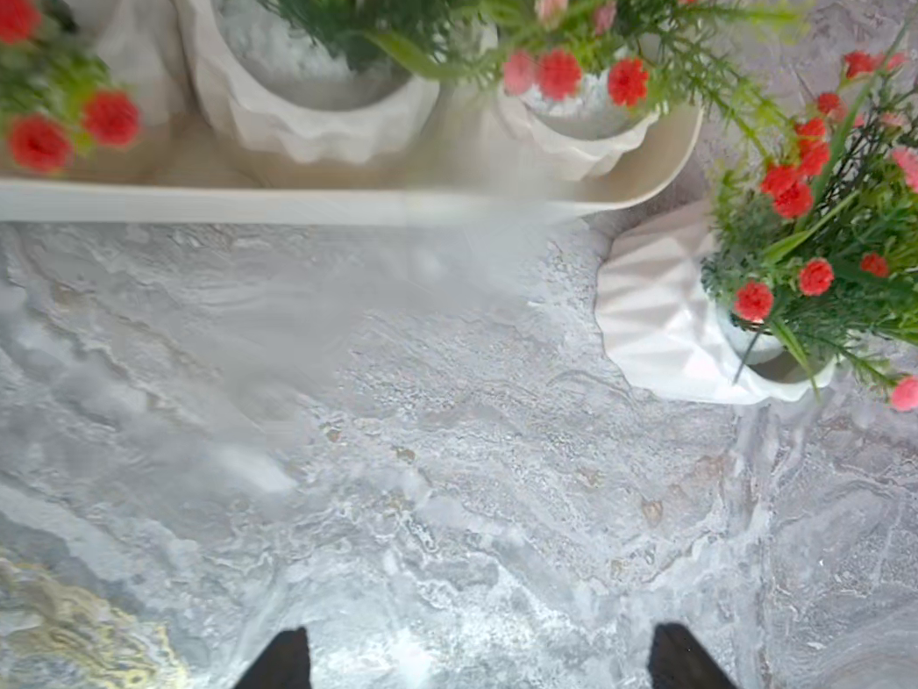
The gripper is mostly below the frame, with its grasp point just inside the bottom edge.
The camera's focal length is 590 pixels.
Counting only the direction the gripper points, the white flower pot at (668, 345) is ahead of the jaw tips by 0.163 m.
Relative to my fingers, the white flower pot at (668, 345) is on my right.
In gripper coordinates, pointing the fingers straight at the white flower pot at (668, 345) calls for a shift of 0.080 m to the right and 0.037 m down.
